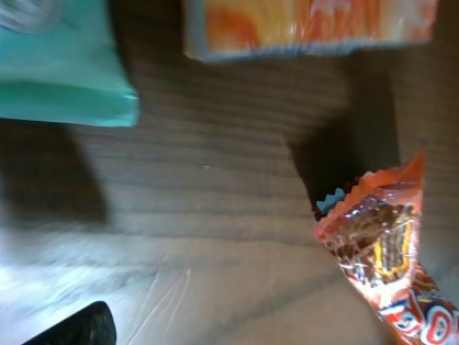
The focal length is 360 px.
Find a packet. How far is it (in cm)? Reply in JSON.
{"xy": [236, 28], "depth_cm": 8.6}
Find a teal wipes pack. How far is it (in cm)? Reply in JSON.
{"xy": [26, 66], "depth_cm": 8.8}
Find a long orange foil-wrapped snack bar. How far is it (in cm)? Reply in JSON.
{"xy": [366, 231], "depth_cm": 13.6}
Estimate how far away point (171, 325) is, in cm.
14.3
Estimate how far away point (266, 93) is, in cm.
12.4
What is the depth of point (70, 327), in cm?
7.7
